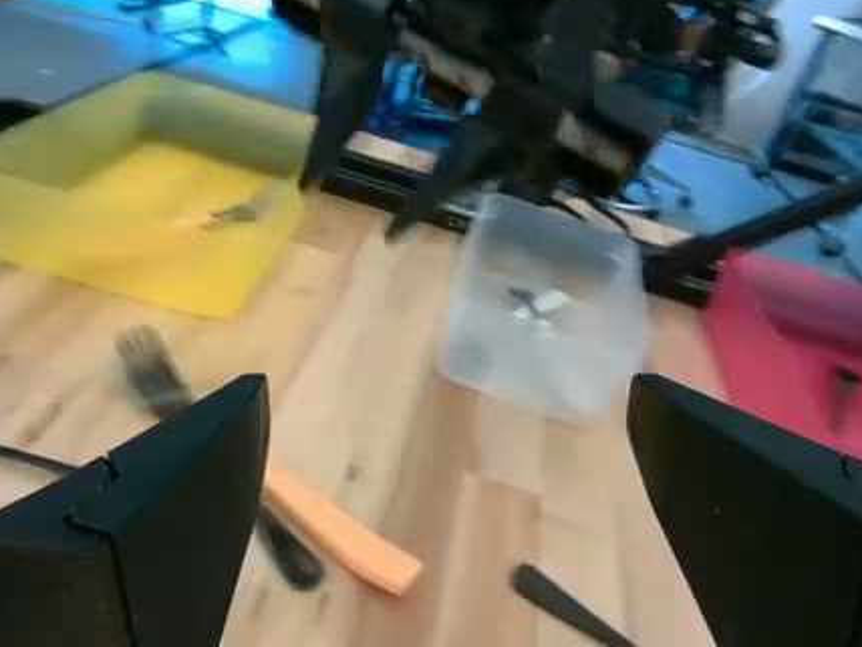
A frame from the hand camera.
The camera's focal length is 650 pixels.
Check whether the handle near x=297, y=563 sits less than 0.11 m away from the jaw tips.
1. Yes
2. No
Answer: 2
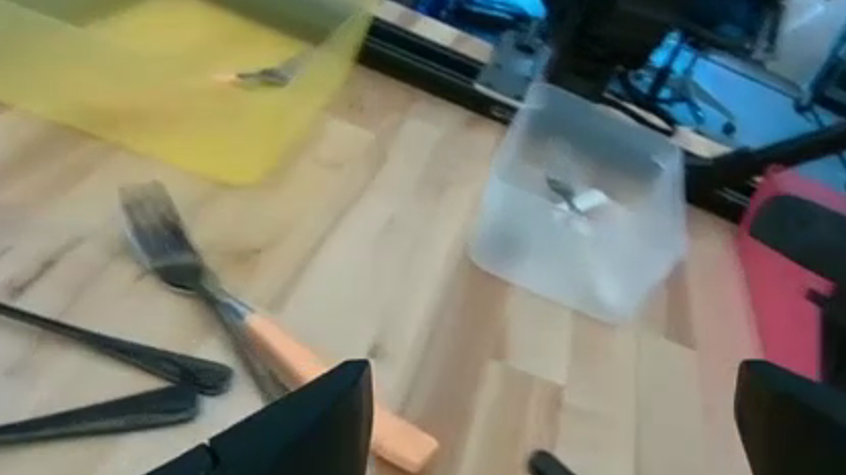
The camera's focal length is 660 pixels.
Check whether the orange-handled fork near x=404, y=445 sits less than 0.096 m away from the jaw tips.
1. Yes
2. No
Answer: 2
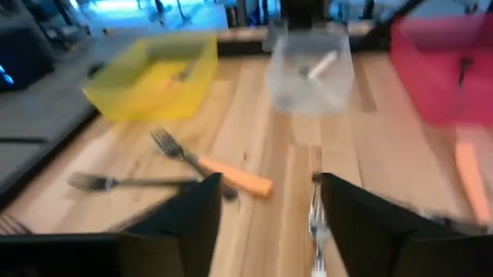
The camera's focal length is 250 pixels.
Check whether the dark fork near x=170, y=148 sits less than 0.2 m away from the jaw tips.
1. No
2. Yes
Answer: 1
